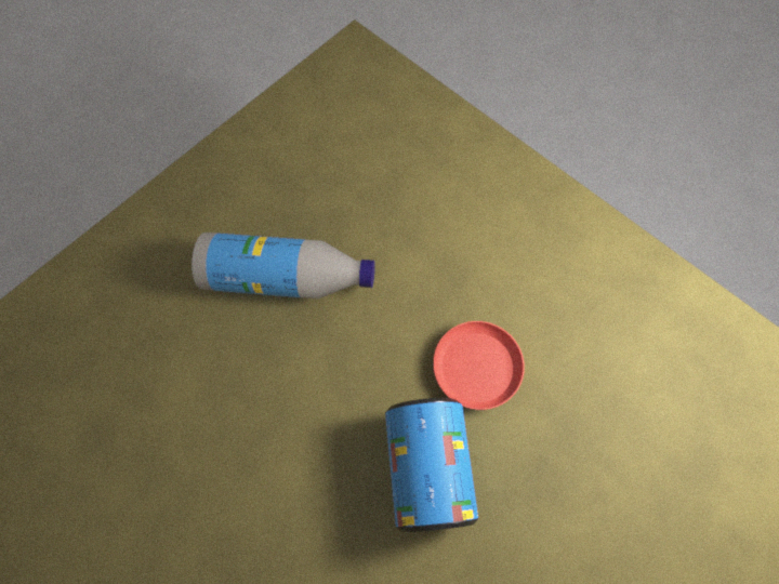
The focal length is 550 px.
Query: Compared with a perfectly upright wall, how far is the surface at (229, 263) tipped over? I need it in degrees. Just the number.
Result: 67
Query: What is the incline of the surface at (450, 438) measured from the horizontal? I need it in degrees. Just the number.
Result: 33
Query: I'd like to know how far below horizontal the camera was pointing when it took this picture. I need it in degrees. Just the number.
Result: 69
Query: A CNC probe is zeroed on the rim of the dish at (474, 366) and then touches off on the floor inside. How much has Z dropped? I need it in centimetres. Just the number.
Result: 1.3
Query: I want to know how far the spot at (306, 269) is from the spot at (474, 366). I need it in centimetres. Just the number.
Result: 20.1
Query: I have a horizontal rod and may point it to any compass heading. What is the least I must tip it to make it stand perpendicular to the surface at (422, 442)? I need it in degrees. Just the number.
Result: 81
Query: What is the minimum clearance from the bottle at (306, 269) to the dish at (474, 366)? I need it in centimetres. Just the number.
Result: 9.1
